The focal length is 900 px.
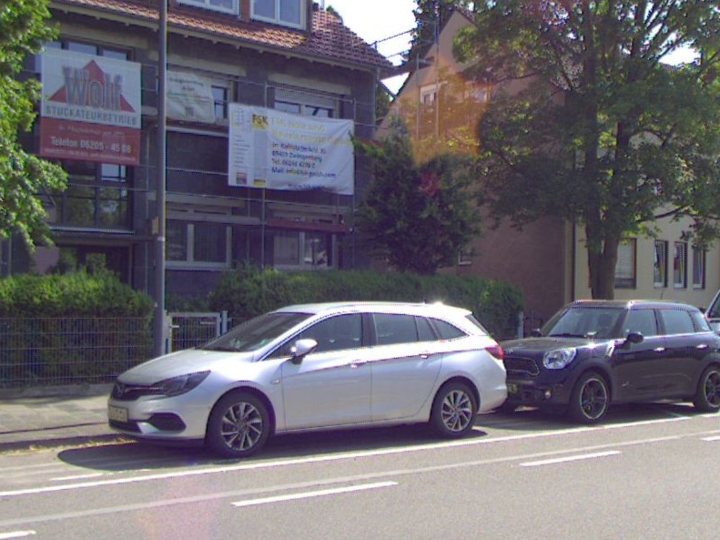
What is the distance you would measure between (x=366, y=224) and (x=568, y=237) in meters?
11.2

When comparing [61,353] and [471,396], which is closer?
[471,396]

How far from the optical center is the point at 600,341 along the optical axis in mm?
11679

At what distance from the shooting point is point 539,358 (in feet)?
37.4

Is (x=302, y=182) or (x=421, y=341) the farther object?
(x=302, y=182)

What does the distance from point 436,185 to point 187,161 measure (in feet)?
18.8

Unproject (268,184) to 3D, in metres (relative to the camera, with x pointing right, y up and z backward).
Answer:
(-2.15, 1.95, -21.20)

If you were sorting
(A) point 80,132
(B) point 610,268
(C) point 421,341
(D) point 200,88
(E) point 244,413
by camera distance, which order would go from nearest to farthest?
(E) point 244,413, (C) point 421,341, (A) point 80,132, (D) point 200,88, (B) point 610,268

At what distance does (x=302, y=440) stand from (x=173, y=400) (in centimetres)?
157

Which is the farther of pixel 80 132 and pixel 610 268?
pixel 610 268

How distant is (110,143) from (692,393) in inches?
464

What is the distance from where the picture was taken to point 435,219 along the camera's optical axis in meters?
18.2

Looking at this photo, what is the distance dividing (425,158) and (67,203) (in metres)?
8.81

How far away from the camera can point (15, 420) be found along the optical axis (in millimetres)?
9914

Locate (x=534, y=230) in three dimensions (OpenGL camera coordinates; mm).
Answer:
(5508, 1188, -28426)

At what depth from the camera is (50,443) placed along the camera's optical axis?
875cm

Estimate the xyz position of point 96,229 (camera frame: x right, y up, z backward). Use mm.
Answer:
(-5231, 768, -17734)

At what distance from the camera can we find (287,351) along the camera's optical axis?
29.2 ft

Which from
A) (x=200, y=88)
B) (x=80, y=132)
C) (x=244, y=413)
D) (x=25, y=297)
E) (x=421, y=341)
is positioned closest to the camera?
(x=244, y=413)

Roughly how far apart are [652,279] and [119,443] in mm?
24768

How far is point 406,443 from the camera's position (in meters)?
9.01

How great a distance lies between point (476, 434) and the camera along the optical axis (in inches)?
378

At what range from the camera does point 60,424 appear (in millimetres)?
9616
